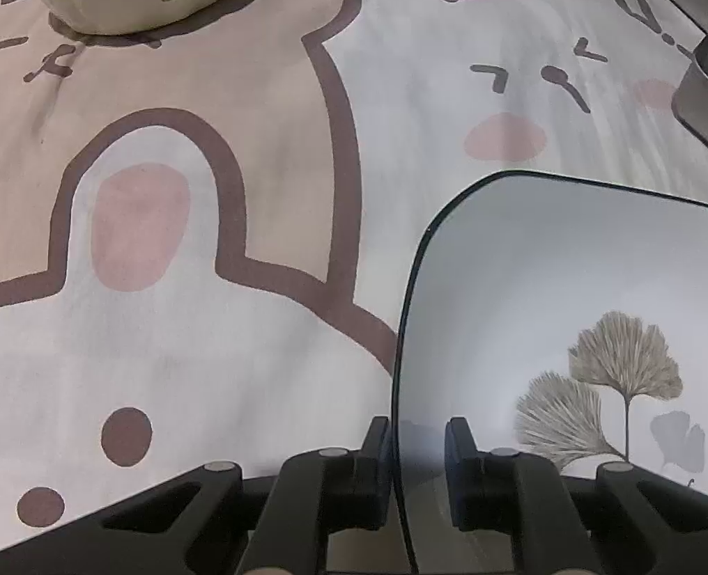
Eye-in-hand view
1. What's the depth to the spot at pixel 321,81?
24.3 centimeters
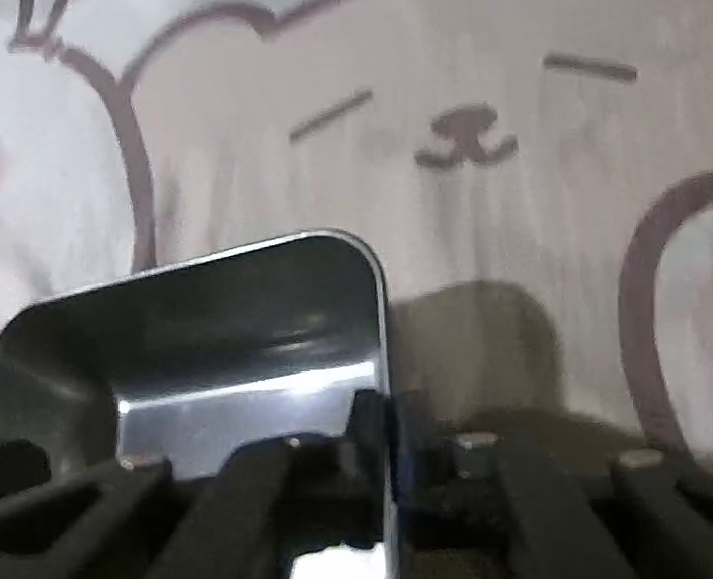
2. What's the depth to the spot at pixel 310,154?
28.4 centimeters
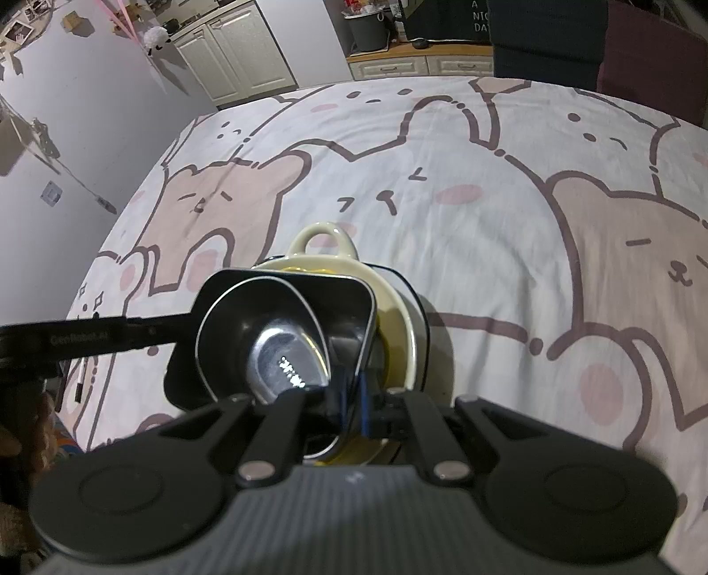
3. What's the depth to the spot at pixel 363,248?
31.7 centimeters
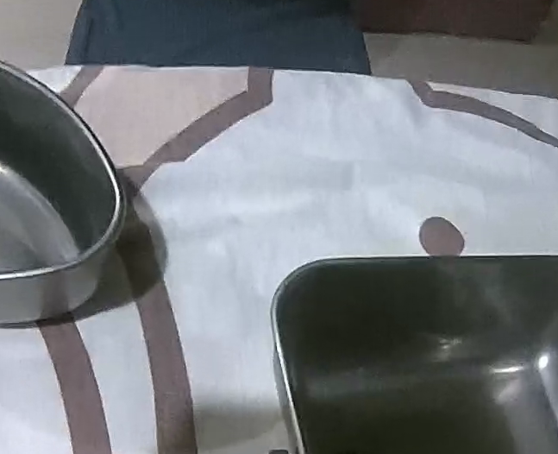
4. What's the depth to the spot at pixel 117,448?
17.9 centimeters
